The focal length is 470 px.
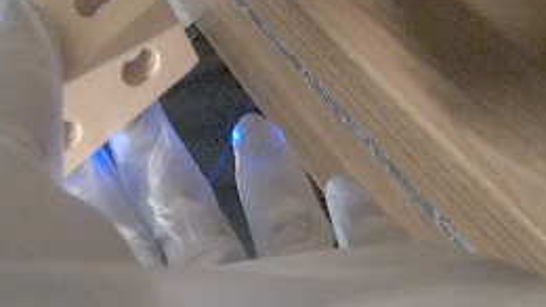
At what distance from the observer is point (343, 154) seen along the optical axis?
0.425 m

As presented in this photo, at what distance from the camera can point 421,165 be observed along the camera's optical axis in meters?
0.288

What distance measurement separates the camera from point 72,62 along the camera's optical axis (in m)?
0.123

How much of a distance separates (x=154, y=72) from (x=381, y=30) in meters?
0.142

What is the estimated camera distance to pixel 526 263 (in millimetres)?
241

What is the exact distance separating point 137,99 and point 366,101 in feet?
0.667

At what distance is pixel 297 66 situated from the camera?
40.8 centimetres

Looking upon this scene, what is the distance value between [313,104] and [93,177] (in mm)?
289

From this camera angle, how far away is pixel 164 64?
13.4 centimetres

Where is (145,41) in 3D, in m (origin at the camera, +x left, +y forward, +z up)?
(0.035, 0.128, 0.027)

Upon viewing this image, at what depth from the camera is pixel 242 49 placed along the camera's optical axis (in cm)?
57.7

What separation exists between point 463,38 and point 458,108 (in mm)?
36

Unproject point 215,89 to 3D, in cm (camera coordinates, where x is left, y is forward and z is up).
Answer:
(9.8, 77.2, 9.2)

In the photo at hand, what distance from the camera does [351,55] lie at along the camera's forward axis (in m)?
0.293

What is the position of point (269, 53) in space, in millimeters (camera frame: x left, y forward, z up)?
(7, 462, 83)

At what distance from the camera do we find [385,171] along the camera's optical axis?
351mm
